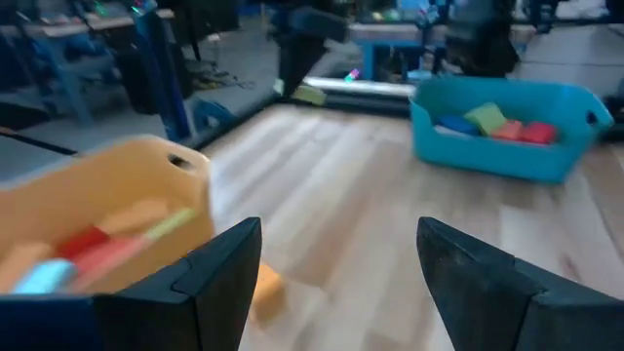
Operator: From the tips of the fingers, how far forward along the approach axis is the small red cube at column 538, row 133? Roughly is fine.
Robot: 0.31 metres along the approach axis.
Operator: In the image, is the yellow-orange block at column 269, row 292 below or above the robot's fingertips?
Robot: The yellow-orange block at column 269, row 292 appears below the robot's fingertips in the image.
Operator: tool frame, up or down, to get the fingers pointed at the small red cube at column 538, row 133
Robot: Move the gripper down.
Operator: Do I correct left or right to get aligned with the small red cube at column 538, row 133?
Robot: right
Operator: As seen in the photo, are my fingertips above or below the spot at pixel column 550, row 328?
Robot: The fingertips appear above the spot at pixel column 550, row 328 in the photo.
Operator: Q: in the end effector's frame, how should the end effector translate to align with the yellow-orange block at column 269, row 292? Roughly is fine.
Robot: Roughly 0.04 metres left and 0.10 metres down.
